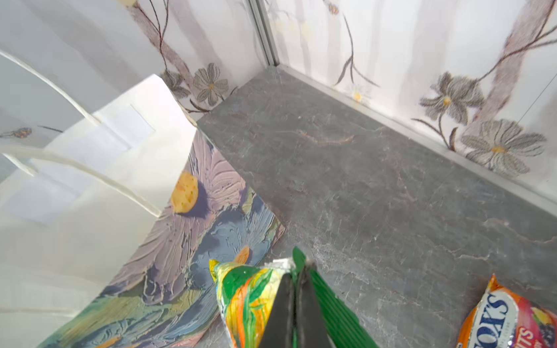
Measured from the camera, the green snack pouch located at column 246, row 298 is 4.7 in away.
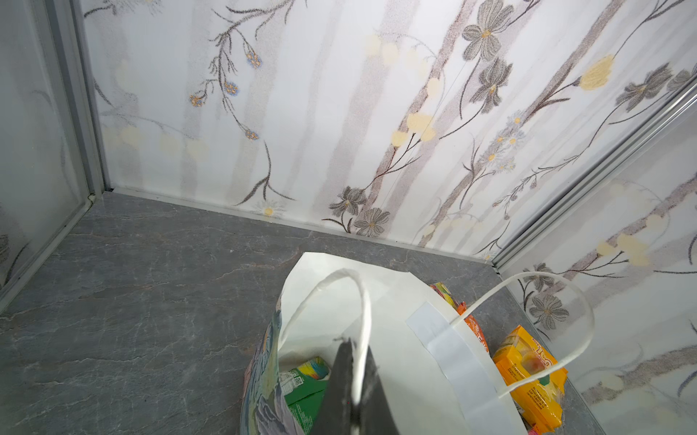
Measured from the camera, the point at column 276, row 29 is 15.3 in away.
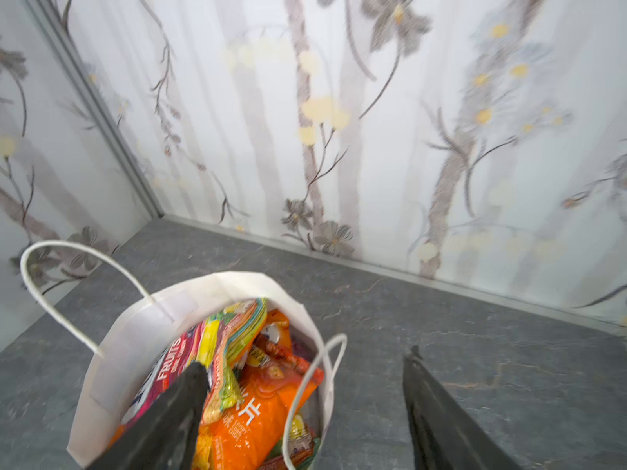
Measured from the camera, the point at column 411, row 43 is 14.4 in away.
